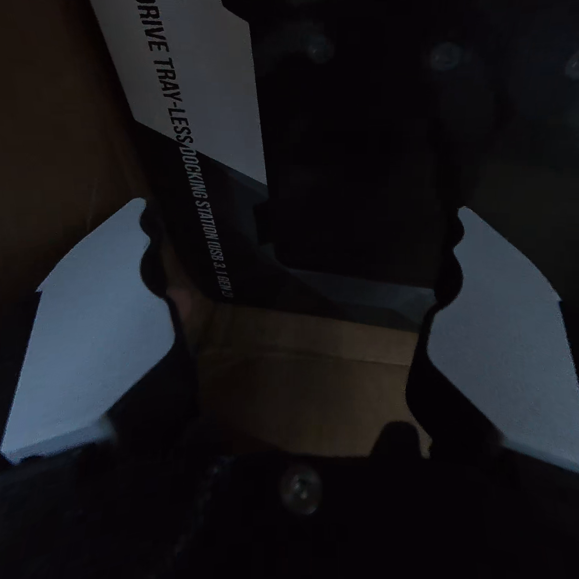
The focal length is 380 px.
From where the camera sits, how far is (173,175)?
0.152 metres

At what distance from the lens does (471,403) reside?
0.066 meters

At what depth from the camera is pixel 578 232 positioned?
13.0 cm

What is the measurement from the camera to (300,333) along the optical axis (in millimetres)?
212

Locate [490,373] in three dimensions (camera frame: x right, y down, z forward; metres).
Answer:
(0.036, 0.014, 0.070)

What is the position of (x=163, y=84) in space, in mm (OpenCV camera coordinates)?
(-43, -70, 119)

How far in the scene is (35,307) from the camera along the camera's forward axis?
8.2 cm

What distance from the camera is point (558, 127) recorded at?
0.101 m

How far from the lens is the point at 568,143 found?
0.104 m

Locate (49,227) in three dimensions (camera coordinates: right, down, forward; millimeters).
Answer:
(-68, -19, 108)

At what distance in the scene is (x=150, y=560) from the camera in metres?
0.048

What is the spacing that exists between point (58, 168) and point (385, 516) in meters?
0.115

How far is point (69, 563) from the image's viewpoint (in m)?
0.049

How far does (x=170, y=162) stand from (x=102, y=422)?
111 millimetres
